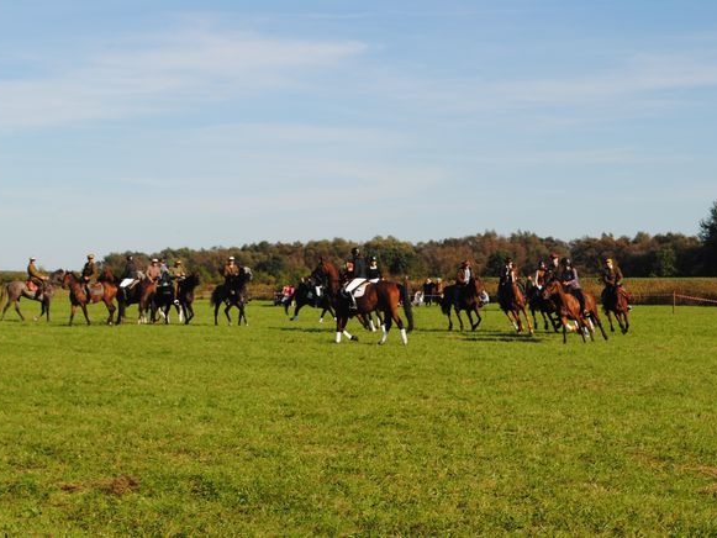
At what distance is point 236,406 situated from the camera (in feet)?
46.9

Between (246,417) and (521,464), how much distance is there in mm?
4494

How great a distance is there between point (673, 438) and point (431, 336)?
58.3ft

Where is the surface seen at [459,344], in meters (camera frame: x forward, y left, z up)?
(25.61, -2.68, -2.01)

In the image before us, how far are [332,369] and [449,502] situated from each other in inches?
419

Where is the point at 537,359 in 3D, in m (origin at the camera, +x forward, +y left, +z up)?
(21.21, -3.93, -1.99)

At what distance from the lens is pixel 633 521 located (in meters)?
8.15

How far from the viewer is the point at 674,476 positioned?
9716 millimetres

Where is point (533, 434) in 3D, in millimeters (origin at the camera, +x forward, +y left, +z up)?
(11941, -2168, -2054)

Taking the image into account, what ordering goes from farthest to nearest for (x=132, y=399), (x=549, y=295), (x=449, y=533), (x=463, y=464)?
(x=549, y=295) > (x=132, y=399) > (x=463, y=464) > (x=449, y=533)

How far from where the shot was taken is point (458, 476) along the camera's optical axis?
9752mm

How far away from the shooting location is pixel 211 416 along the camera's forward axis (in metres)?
13.5

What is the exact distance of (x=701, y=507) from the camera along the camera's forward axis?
8.52 m

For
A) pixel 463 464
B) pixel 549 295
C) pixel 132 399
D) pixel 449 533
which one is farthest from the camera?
pixel 549 295

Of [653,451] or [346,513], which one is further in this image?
[653,451]

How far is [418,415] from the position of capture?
13.5 meters

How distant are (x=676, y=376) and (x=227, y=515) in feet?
38.6

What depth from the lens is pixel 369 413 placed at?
13.6 meters

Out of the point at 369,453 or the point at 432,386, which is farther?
the point at 432,386

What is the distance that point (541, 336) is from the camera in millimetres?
29265

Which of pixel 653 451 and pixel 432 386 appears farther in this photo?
pixel 432 386

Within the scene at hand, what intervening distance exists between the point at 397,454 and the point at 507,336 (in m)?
19.1

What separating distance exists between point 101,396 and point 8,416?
2.02 m
